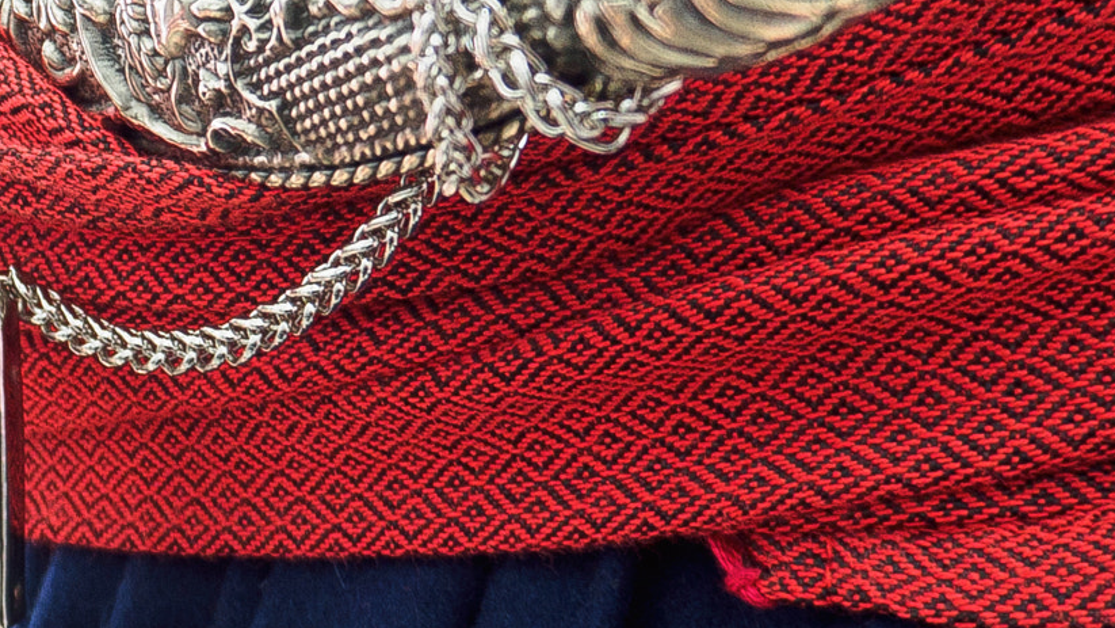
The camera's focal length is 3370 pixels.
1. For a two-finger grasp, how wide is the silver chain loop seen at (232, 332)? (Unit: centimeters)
0.5 centimeters
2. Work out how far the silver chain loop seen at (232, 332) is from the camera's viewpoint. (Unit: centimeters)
43.5 centimeters
